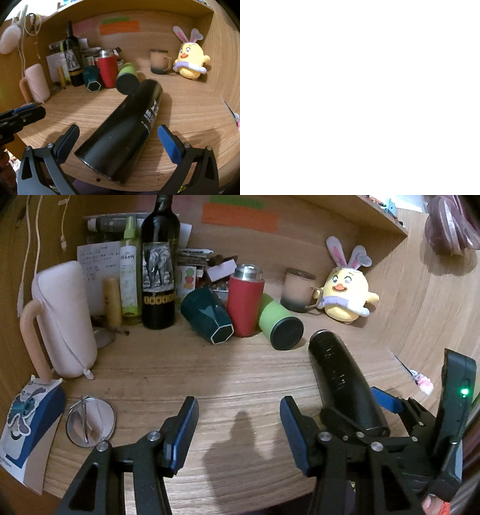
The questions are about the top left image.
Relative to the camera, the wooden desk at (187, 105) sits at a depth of 19.2 cm.
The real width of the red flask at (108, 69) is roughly 6.0 cm.
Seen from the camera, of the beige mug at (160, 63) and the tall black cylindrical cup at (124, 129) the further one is the beige mug.
